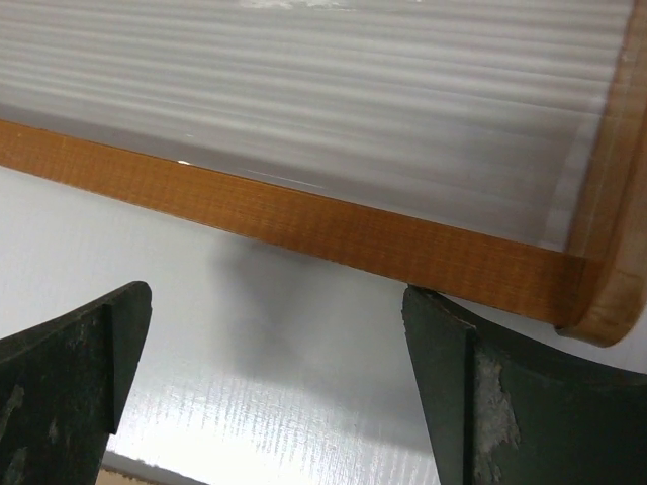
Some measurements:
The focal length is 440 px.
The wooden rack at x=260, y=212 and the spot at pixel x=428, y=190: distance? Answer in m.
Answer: 0.060 m
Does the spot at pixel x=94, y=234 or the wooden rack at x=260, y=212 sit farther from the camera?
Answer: The spot at pixel x=94, y=234
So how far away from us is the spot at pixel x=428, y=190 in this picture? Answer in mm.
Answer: 157 mm
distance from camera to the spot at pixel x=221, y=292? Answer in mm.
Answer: 173 mm
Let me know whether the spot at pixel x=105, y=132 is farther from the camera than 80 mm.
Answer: Yes
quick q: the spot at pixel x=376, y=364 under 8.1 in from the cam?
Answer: Yes
